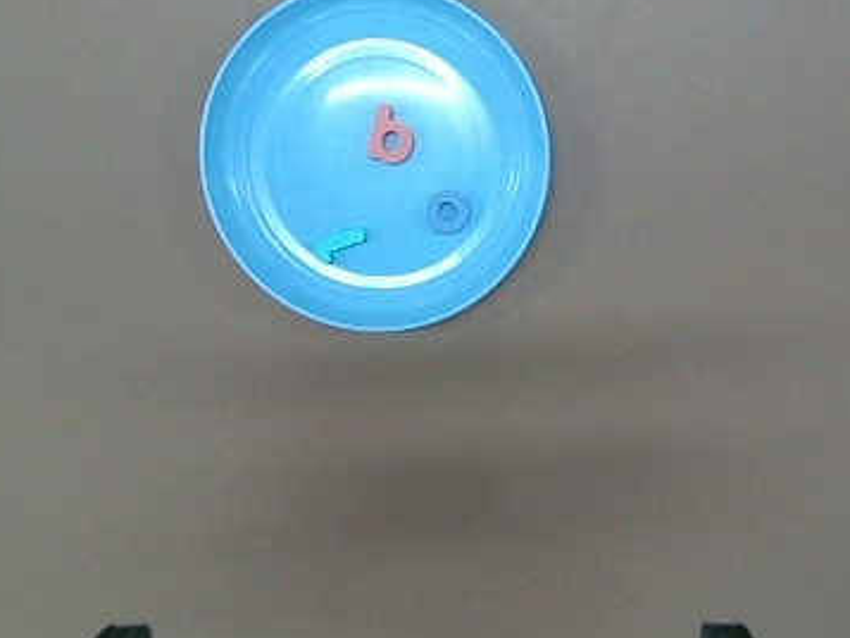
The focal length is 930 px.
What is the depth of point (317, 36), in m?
0.52
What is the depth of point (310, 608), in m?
0.59
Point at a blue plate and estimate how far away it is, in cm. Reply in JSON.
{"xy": [372, 124], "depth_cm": 53.3}
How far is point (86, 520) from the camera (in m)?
0.58
